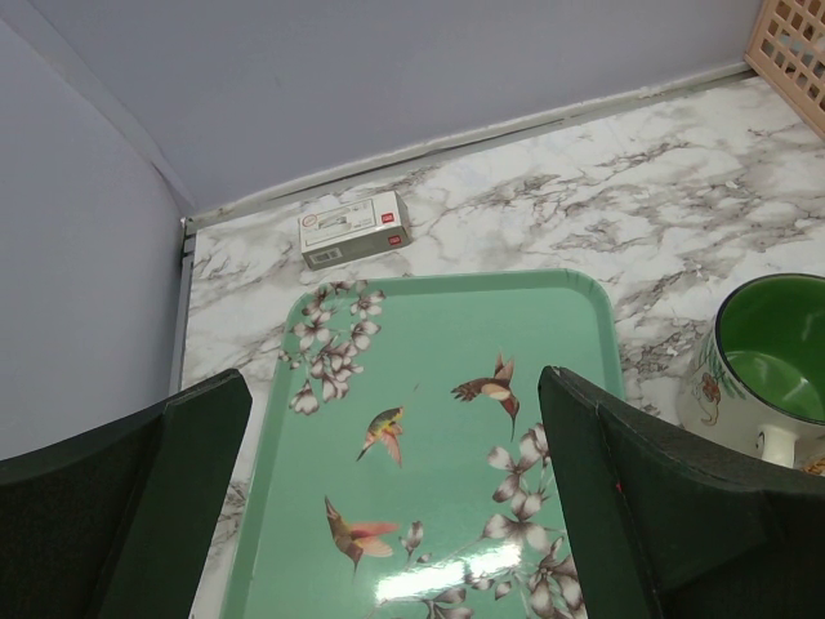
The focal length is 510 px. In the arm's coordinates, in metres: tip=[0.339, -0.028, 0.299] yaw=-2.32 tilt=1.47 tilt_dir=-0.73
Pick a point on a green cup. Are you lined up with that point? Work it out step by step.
Green cup: pixel (752, 392)
Spot straight below the gripper: (480, 545)
Gap right in the image ≈ 0.170 m
Gap up in the image ≈ 0.055 m
Image right, in the arm's axes = (cos(yaw), sin(yaw)) = (cos(-2.32), sin(-2.32)) = (-0.681, -0.732)
Image up, in the arm's axes = (-sin(yaw), cos(yaw)) = (0.732, -0.681)
Move = gap right * image right + gap up * image up = 0.170 * (-0.681, -0.732) + 0.055 * (0.732, -0.681) = (-0.076, -0.162) m
New position = tip + move = (0.339, -0.028) + (-0.076, -0.162) = (0.263, -0.190) m
Distance to move = sqrt((-0.076)^2 + (-0.162)^2) = 0.179 m
Lined up (within 0.02 m)? 0.179 >= 0.02, so no
